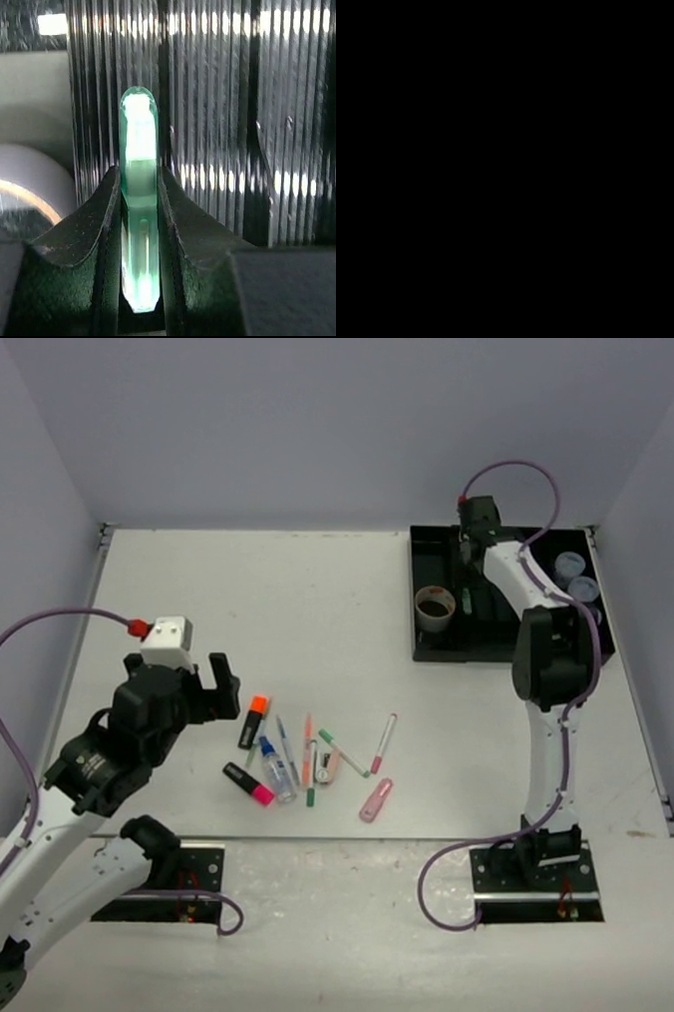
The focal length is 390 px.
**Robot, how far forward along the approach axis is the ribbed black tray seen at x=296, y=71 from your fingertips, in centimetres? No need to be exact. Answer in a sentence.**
The gripper's remaining advance to be level with the ribbed black tray seen at x=296, y=71 is 6 centimetres.

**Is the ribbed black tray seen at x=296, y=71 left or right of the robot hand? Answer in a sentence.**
Horizontally, the ribbed black tray seen at x=296, y=71 is offset from the gripper to the right.

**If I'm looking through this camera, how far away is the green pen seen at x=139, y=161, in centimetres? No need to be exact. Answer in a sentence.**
Seen from the camera, the green pen seen at x=139, y=161 lies at a depth of 13 centimetres.

